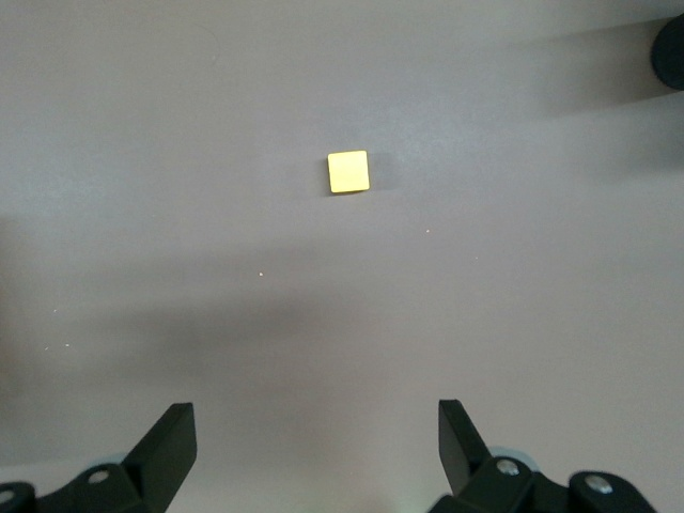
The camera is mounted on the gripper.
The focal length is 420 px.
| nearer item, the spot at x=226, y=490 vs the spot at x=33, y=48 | the spot at x=33, y=48 |
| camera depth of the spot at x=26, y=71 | 549 mm |
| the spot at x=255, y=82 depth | 552 mm |
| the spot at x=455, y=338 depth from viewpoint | 609 mm |
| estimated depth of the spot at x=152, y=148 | 566 mm |
